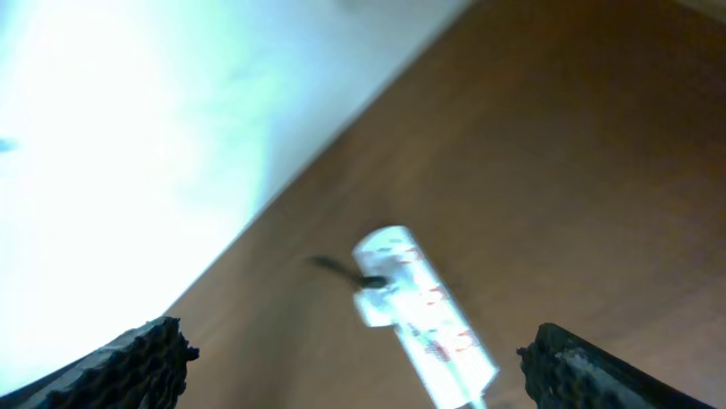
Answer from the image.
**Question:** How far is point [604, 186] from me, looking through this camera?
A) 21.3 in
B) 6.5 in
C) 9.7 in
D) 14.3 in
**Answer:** D)

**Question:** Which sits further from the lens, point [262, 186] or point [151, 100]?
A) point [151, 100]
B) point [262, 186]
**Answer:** B)

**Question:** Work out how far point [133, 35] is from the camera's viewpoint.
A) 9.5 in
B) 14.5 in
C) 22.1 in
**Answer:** B)

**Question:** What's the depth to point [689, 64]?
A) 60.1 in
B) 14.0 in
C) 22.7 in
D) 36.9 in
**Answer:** B)

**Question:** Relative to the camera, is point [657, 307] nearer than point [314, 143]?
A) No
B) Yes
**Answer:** B)

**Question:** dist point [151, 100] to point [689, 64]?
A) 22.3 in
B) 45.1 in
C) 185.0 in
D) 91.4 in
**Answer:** A)

